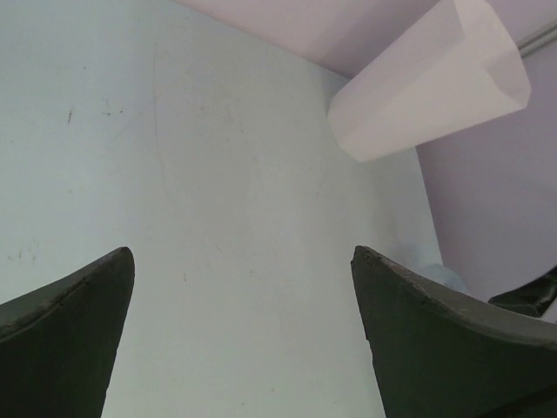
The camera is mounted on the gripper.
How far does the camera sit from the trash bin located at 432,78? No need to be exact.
59 cm or so.

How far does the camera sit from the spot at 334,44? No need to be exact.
77 cm or so.

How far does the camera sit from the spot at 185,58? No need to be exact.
59 cm or so.

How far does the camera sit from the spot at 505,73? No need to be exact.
68 cm or so.

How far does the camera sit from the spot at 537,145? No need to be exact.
83 cm or so.

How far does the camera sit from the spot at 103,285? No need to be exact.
11 cm or so.

